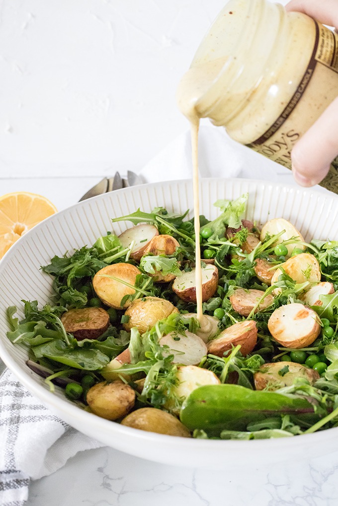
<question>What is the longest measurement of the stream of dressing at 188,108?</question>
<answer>It measures roughly 187 millimeters.</answer>
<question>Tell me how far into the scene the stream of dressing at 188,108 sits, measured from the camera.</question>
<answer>544 millimeters.</answer>
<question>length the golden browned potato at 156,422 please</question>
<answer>Roughly 45 millimeters.</answer>
